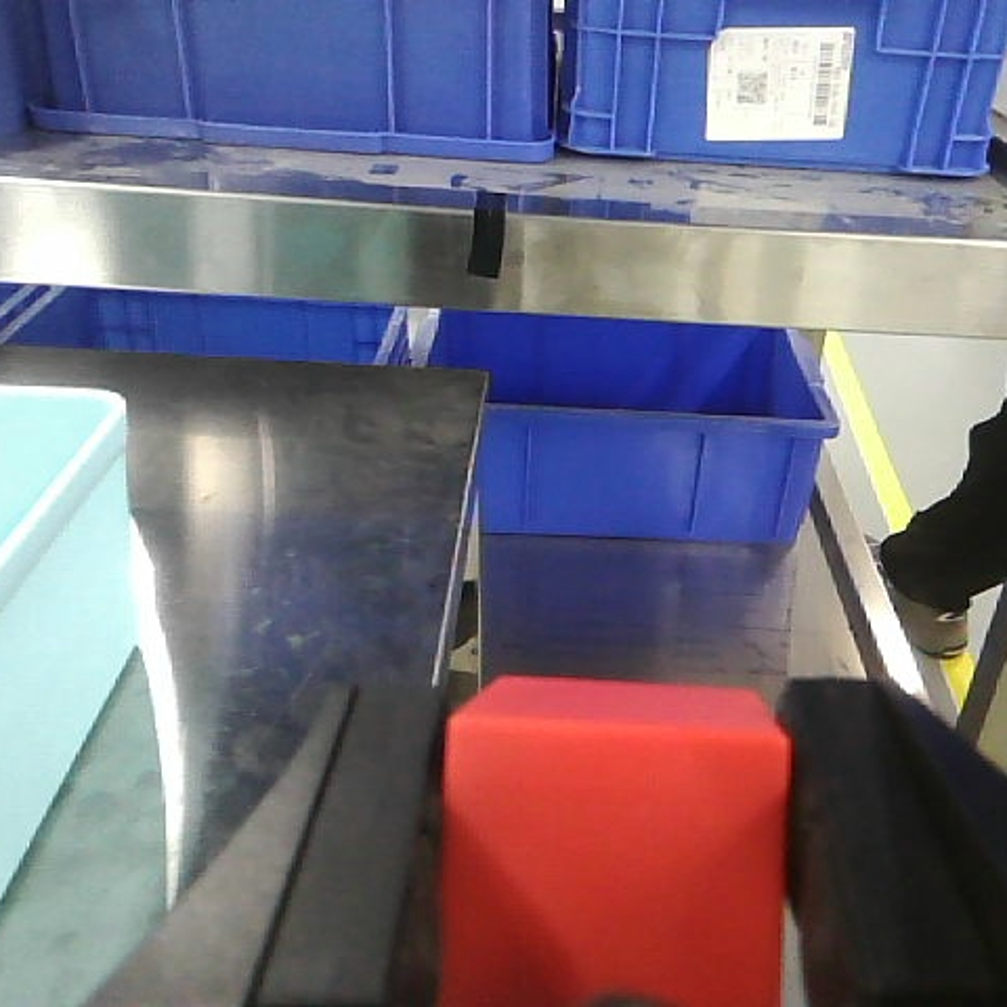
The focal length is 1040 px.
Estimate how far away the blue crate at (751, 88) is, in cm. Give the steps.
Real size ~ 30.4 cm
Edges: (561, 88), (995, 88)
Apparent size = 995 - 561 = 434 px
Distance from the camera = focal length * real size / apparent size = 1040 * 30.4 / 434 = 72.8 cm
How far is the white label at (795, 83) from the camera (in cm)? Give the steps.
Real size ~ 9.9 cm
Edges: (708, 83), (850, 83)
Apparent size = 850 - 708 = 142 px
Distance from the camera = focal length * real size / apparent size = 1040 * 9.9 / 142 = 72.5 cm
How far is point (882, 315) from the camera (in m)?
0.599
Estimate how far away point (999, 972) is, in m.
0.069
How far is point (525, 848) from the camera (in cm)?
9.5
